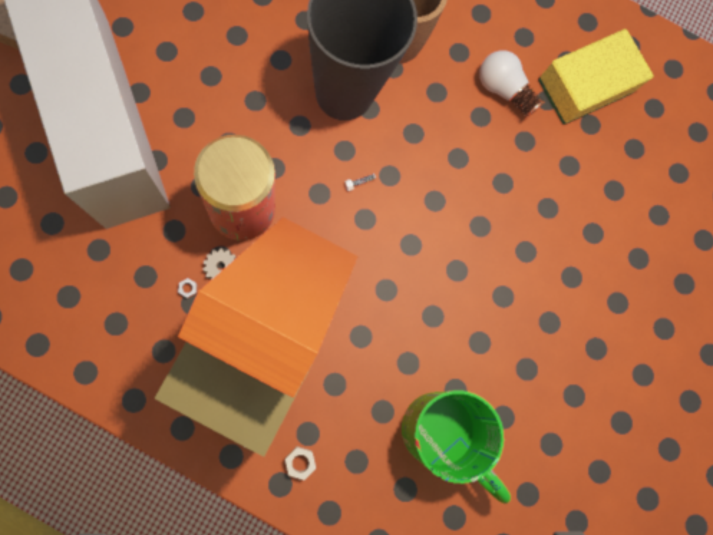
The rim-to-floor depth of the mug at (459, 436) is 2.8 in.
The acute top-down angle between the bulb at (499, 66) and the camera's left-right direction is 49 deg.
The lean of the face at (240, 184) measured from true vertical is 90 deg.
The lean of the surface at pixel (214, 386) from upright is 90 deg.
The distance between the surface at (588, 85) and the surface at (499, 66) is 3.6 in.
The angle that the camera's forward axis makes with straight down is 12 deg.
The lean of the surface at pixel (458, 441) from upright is 90 deg.
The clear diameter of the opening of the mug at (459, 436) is 2.8 in.
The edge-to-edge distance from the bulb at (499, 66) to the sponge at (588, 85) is 0.7 in.
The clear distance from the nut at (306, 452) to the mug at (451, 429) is 3.5 in.
